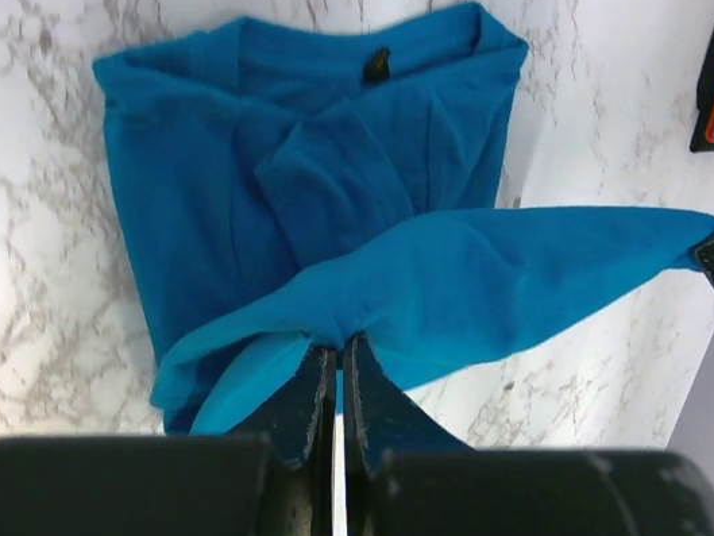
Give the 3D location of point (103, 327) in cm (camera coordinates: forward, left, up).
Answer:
(25.6, 12.5, -2.9)

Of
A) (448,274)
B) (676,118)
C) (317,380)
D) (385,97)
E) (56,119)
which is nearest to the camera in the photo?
(317,380)

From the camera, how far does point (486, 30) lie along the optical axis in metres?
0.304

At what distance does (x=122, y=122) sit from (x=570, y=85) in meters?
0.294

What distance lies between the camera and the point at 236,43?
0.234m

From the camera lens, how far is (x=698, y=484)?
33mm

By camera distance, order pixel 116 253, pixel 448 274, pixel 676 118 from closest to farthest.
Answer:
pixel 448 274 < pixel 116 253 < pixel 676 118

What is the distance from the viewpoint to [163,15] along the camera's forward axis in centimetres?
22.5

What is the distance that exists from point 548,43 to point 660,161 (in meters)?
0.184

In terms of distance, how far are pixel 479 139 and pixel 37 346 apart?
265 millimetres

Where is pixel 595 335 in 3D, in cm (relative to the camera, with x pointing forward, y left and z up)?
(49.9, -22.4, -6.4)

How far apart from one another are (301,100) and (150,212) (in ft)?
0.299

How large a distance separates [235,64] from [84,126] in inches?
2.77

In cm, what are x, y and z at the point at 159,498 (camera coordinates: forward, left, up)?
(3.1, 1.2, -1.4)

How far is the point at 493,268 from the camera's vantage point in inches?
7.66

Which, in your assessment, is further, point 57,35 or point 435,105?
point 435,105

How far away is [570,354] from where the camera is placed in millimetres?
487

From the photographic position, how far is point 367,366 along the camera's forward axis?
0.113 metres

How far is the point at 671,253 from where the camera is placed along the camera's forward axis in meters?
0.221

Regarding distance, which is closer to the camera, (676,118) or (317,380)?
(317,380)

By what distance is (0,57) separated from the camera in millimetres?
201

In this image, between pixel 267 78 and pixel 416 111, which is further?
pixel 416 111

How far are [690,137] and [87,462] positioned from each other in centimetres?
54.9
